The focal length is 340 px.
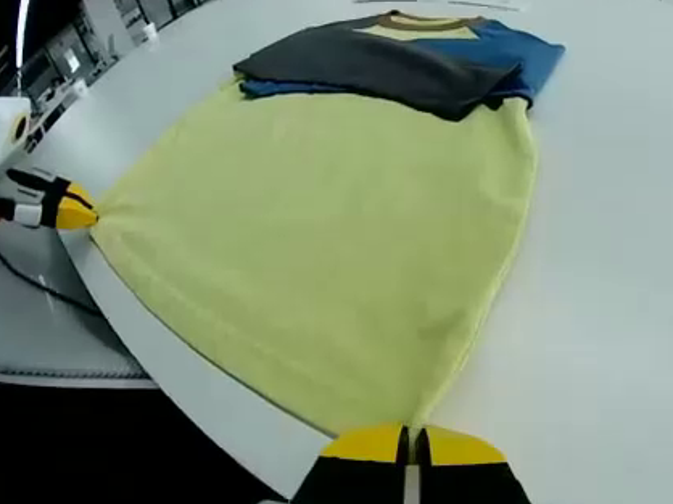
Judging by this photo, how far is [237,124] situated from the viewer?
0.284 metres

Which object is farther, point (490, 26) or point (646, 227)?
point (490, 26)

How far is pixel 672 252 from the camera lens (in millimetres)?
110

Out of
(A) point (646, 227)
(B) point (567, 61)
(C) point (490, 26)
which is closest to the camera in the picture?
(A) point (646, 227)

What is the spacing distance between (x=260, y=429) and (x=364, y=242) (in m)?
0.100

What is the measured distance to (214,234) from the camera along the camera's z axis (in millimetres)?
201

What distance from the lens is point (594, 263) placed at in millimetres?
124

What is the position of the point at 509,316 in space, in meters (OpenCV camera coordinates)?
(0.071, 0.027, 0.125)

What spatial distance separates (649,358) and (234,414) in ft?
0.613

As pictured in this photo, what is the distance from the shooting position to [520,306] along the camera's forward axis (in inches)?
4.94

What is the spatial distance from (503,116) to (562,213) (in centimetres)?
9.0

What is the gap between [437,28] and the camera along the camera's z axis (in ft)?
1.025

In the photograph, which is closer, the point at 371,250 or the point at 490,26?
the point at 371,250

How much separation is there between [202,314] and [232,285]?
0.92 inches

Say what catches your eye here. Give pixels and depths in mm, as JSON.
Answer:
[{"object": "yellow garment", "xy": [327, 242], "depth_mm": 171}]

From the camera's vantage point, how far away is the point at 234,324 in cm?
16.0

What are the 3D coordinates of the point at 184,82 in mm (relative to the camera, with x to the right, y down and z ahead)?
(-246, -254, 438)

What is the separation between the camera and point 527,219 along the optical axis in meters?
0.148
